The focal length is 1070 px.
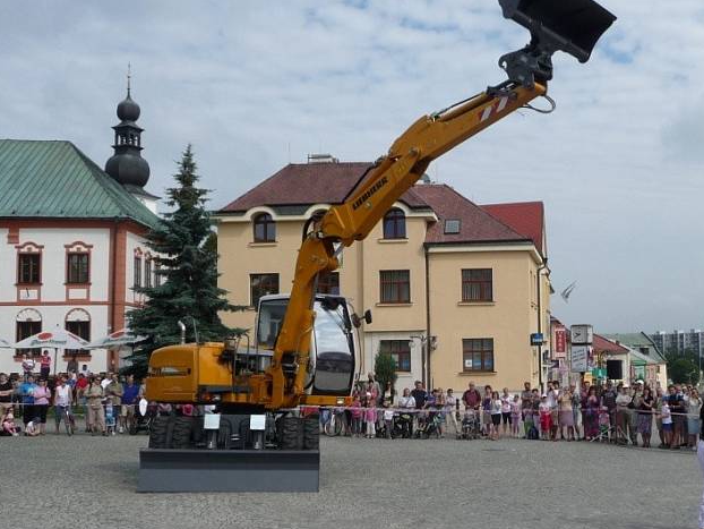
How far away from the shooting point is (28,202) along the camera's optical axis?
52411mm

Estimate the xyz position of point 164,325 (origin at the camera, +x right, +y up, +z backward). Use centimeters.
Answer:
(-650, -212, -3711)

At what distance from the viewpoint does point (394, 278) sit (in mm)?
47308

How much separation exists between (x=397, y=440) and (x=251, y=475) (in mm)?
14427

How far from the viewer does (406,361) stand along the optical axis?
153 ft

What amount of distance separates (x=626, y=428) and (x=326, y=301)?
1276cm

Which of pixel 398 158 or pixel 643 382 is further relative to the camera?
pixel 643 382

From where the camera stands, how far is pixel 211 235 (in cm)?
3936

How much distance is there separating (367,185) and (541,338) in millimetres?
29328

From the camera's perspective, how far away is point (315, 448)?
16.1 meters

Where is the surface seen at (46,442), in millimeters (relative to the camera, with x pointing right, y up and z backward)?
(-7646, -4455, -26811)

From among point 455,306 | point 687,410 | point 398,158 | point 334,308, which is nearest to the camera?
point 398,158

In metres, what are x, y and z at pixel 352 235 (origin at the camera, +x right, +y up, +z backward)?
(0.01, 0.43, -15.62)

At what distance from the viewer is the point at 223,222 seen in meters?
47.6

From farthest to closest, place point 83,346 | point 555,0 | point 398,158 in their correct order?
point 83,346 > point 398,158 > point 555,0

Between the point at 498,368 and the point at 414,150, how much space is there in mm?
32216

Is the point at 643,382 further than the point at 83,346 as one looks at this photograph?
No

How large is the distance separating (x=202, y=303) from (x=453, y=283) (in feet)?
42.8

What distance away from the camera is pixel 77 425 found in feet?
114

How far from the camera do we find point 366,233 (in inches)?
615

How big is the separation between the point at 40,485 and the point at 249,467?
11.2 feet

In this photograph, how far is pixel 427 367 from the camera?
46335 millimetres
